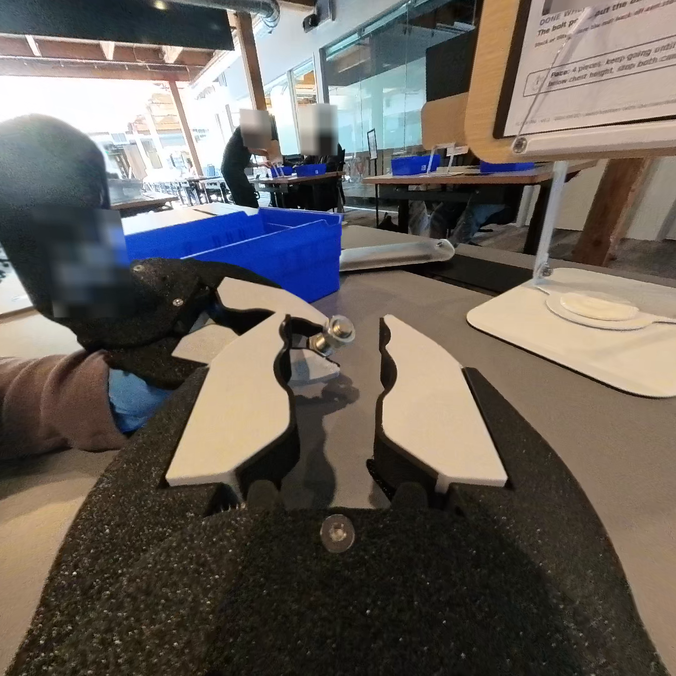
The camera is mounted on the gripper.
Prompt: Which is further into the scene, pixel (352, 489) or pixel (422, 204)? Tell me briefly.
Response: Pixel (422, 204) lies farther out.

Prompt: Which is further into the scene, pixel (549, 88) or pixel (393, 76)? Tell me briefly.
Response: Pixel (393, 76) lies farther out.

Prompt: Which is further into the scene, pixel (675, 188) or pixel (195, 301)? Tell me briefly.
Response: Pixel (675, 188) lies farther out.

